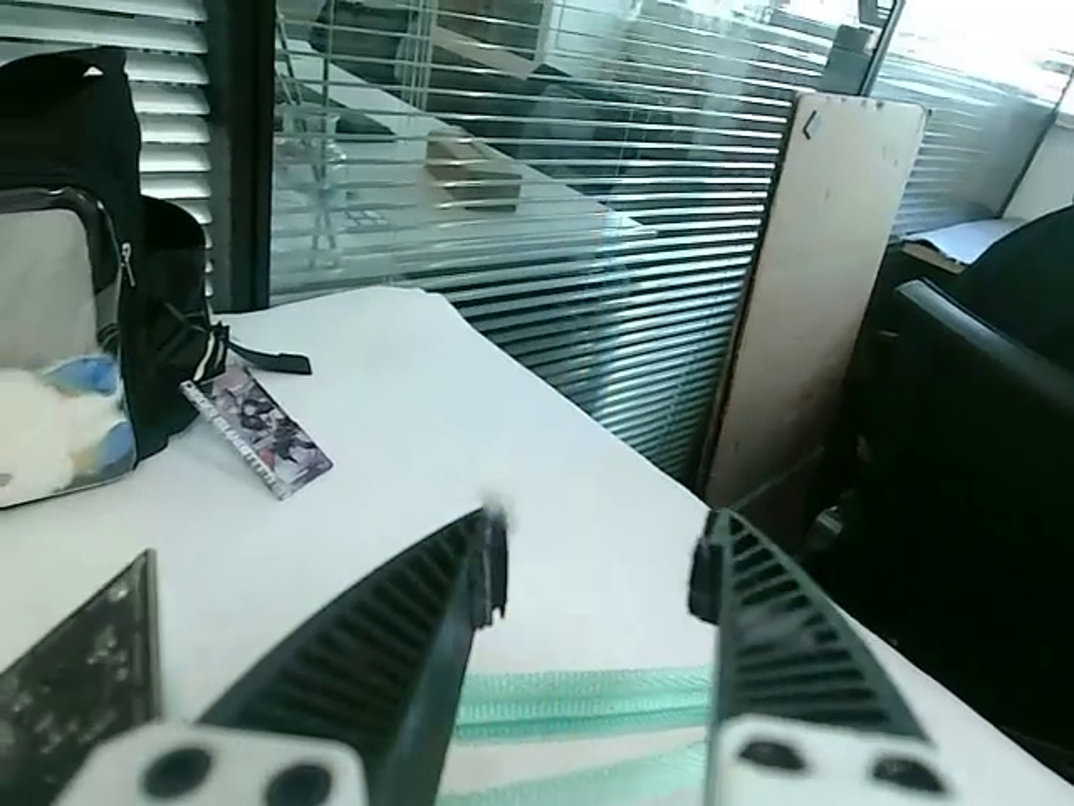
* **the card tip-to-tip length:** 9.4 centimeters.
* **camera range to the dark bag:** 39.9 centimeters.
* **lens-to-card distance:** 49.4 centimeters.
